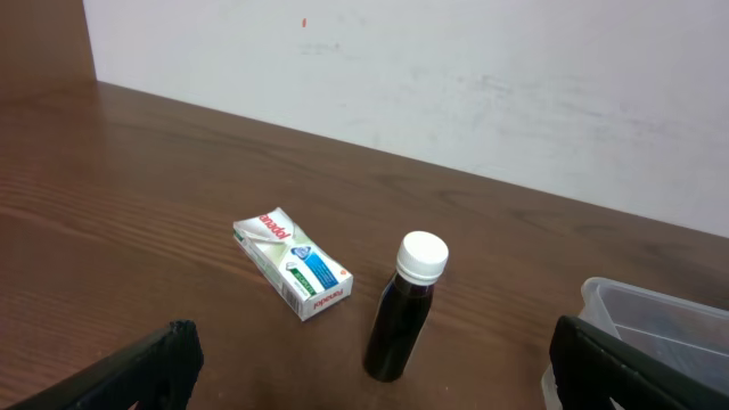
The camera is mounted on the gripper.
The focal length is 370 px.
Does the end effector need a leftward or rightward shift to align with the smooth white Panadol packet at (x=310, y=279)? left
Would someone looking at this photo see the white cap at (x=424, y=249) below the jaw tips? no
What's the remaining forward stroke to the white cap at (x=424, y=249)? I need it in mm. 118
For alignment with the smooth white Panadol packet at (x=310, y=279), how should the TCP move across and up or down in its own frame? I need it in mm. 45 left and 110 down
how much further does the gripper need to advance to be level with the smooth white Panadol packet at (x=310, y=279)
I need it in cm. 16.8
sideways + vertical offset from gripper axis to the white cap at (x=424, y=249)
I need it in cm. 3.5 right and 4.9 down
